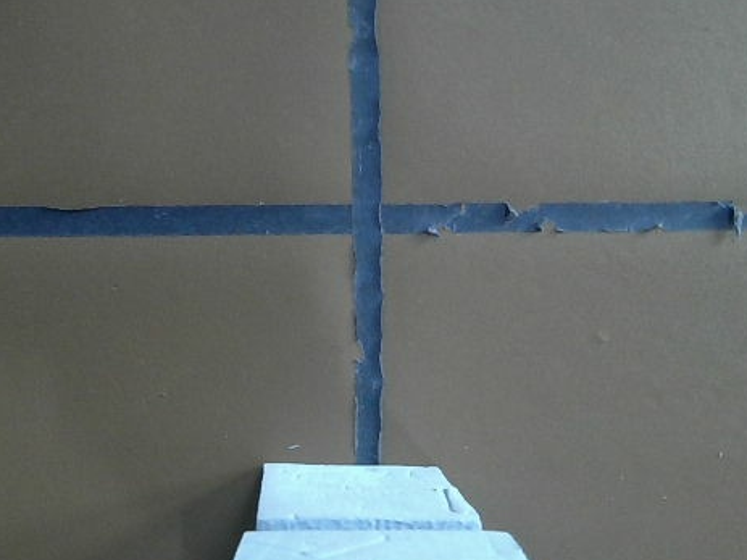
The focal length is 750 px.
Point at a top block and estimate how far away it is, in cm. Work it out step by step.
Position in the image: (304, 496)
Edges: (260, 497), (462, 497)
Size in the image = 462 - 260 = 202 px
Actual size: about 5.8 cm
Distance = focal length * actual size / size in the image = 750 * 5.8 / 202 = 21.5 cm
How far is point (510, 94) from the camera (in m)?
0.248
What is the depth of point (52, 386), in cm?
24.7
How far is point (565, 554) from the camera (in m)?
0.262
